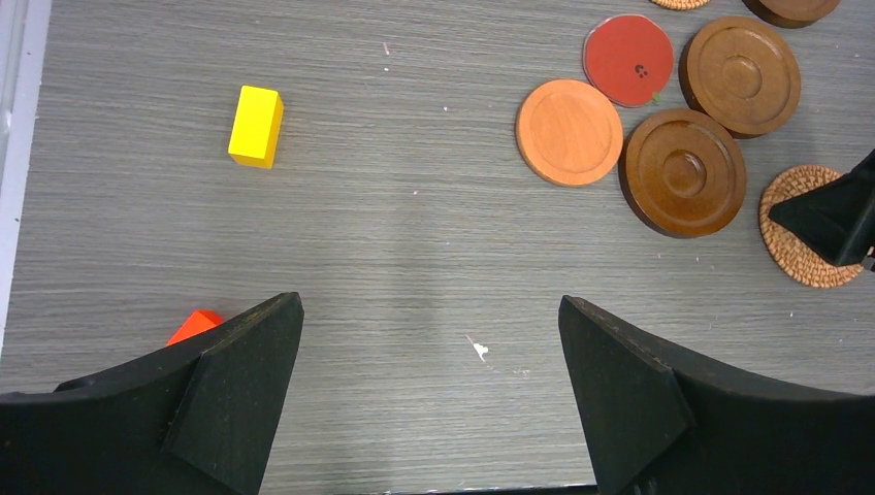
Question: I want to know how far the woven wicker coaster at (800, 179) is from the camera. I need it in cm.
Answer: 38.3

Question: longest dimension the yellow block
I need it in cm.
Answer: 5.4

